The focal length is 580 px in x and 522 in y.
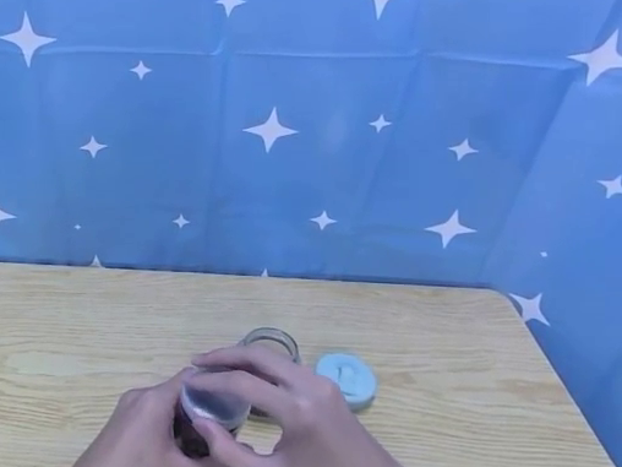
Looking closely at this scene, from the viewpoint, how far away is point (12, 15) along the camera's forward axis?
52.4cm

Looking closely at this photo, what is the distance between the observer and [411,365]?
76.6cm

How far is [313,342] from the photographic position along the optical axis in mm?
749

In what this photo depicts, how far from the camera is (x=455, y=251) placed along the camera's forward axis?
0.86 m

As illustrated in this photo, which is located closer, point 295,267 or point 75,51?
point 75,51

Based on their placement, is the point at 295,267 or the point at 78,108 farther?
the point at 295,267

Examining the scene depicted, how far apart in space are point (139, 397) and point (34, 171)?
0.36 metres

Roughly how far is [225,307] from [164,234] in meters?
0.13

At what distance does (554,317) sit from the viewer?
84.9 cm

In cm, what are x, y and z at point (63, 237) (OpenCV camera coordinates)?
(-32.7, 1.1, 73.4)

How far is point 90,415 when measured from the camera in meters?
0.61

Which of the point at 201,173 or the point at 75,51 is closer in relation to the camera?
the point at 75,51

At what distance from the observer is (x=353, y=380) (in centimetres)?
69.2

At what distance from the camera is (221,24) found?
59.2 cm

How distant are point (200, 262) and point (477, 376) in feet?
1.19

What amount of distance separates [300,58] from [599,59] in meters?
0.30

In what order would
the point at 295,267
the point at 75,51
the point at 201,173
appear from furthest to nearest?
1. the point at 295,267
2. the point at 201,173
3. the point at 75,51

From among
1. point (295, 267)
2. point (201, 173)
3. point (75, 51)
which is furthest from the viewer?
point (295, 267)

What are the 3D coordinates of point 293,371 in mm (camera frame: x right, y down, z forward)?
(-15, 110, 444)

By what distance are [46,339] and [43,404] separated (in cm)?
9.1

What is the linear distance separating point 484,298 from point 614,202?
0.22 metres

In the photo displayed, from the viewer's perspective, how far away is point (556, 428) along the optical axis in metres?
0.74

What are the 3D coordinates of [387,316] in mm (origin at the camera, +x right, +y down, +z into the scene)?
(92, 115, 817)
